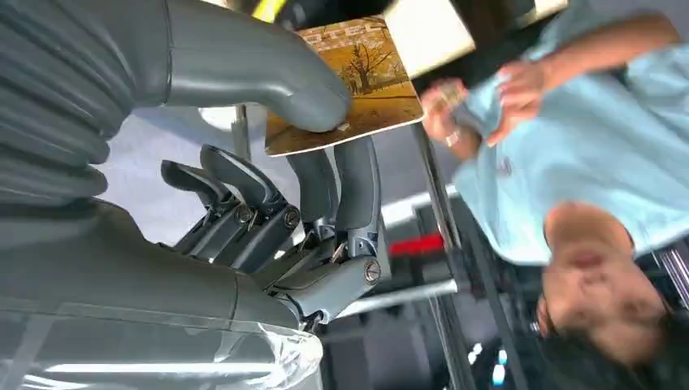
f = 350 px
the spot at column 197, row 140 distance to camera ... 195cm
